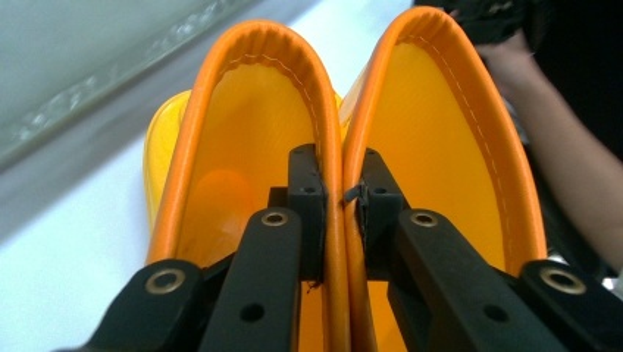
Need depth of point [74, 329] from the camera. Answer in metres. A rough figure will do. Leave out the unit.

0.23

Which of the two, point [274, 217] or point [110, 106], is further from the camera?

point [110, 106]

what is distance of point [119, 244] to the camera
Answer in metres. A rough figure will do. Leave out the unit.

0.26

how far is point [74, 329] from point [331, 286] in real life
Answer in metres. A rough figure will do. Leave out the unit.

0.25

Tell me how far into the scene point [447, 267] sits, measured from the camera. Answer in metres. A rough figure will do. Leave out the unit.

0.06

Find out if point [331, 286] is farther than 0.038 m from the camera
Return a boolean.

true

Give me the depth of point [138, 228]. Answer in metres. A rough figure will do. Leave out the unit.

0.26

